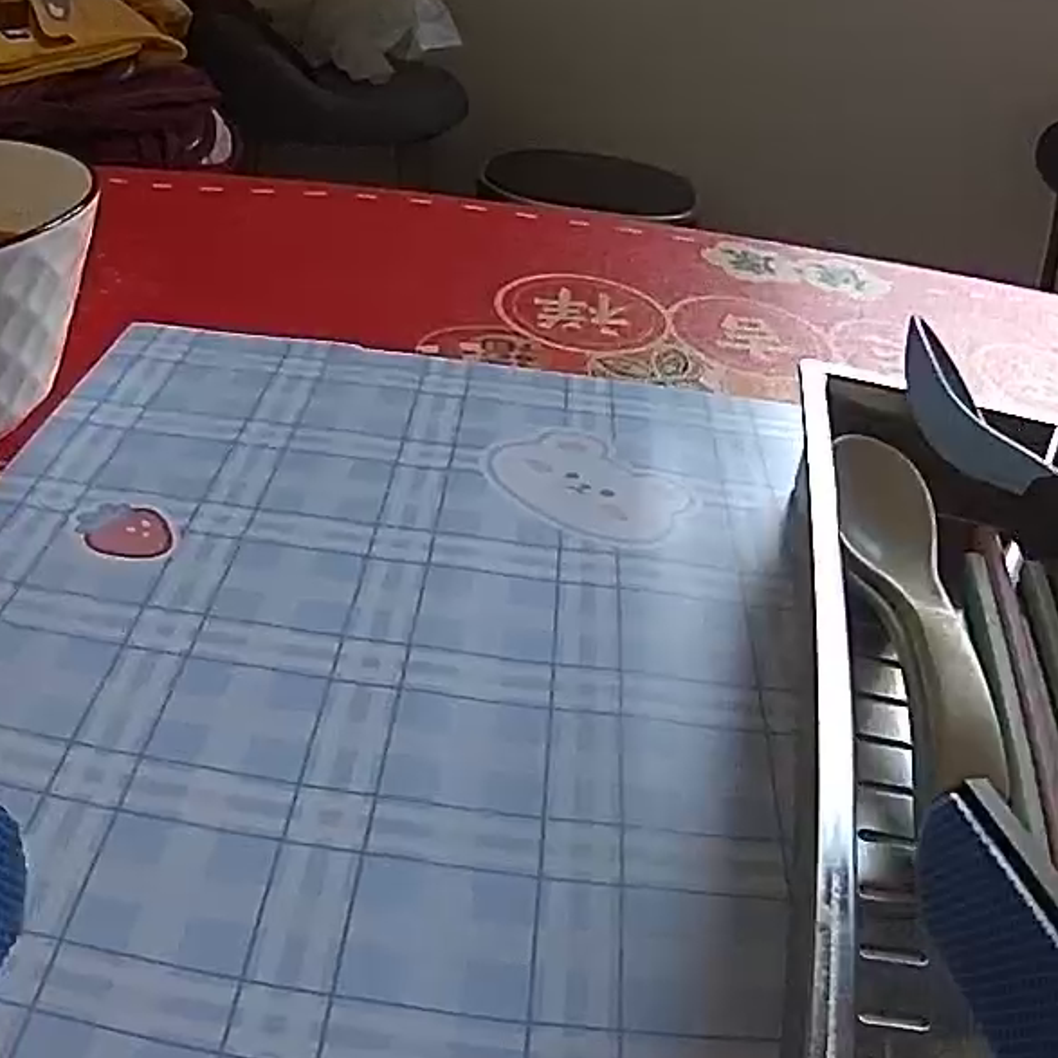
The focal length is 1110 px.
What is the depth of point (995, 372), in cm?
46.0
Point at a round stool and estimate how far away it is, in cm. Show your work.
Location: (525, 175)
Edge pixels: (484, 169), (693, 196)
Apparent size = sqrt((693 - 484)**2 + (196 - 169)**2) = 211 px
Real size ~ 22.5 cm
Depth = focal length * real size / apparent size = 1110 * 22.5 / 211 = 118.4 cm
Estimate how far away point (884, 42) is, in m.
1.155
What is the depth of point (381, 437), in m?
0.354
